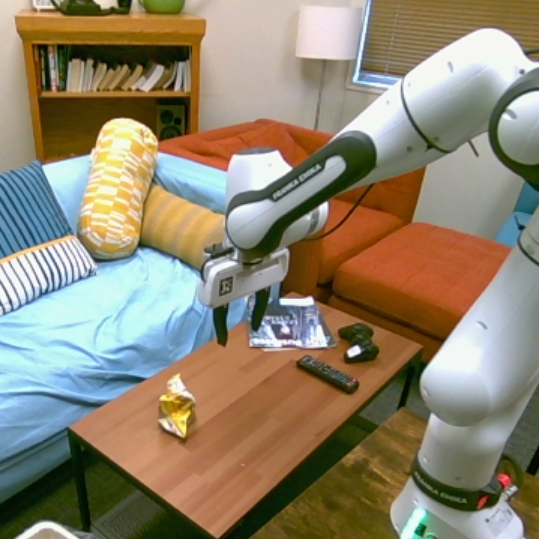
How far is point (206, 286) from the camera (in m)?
1.01
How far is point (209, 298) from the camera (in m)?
1.02
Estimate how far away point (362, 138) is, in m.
0.73
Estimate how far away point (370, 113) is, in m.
0.74
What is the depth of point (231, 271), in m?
1.02
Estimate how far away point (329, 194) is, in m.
0.78
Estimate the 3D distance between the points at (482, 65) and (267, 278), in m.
0.52
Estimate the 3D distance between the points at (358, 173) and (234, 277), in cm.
33.3
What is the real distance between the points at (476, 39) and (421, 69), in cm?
6.2
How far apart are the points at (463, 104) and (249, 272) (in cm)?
46.0
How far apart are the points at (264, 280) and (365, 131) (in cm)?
39.1
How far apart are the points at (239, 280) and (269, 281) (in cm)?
8.4
